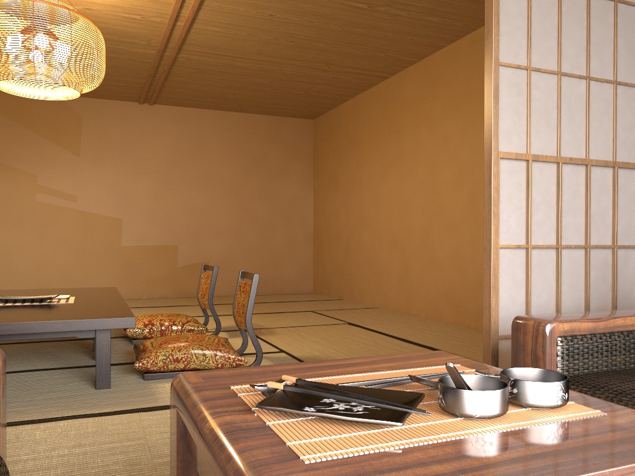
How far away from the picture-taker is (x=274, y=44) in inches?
195

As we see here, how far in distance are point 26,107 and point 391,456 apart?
282 inches

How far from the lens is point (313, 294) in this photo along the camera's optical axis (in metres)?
7.71

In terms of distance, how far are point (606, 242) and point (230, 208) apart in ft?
16.7

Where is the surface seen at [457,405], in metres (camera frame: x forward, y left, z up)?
(0.65, -0.16, -0.18)

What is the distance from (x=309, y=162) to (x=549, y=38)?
4.71 meters

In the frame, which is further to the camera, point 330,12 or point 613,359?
point 330,12

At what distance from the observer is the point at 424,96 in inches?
208

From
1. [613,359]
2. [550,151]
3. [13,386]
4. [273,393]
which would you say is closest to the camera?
[273,393]

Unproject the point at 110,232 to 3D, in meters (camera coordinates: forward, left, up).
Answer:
(6.87, 2.58, 0.21)

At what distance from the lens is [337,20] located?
4.39m

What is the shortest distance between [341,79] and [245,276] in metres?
3.36

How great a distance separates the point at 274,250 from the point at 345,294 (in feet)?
4.38

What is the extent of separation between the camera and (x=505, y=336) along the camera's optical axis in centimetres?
178

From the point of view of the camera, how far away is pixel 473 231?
15.2ft

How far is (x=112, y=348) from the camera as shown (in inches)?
146

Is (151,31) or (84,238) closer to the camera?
(151,31)

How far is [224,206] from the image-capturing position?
742cm

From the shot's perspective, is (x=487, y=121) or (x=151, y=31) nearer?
(x=487, y=121)

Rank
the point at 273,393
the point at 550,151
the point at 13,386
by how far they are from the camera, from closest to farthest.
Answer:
the point at 273,393 < the point at 13,386 < the point at 550,151

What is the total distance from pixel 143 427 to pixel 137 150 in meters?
5.49

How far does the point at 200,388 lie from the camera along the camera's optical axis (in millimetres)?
792

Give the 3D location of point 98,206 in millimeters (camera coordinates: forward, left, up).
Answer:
(6815, 2717, 524)
